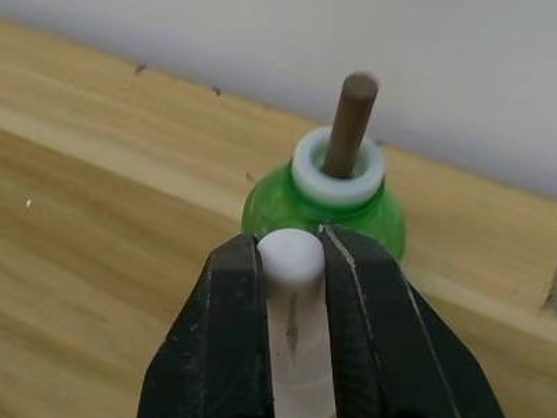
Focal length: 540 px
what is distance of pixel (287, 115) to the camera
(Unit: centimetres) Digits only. 19.7
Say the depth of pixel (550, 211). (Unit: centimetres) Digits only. 18.4
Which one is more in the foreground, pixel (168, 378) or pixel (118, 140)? pixel (168, 378)
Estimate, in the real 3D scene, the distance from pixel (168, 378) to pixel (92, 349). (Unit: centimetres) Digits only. 8.7
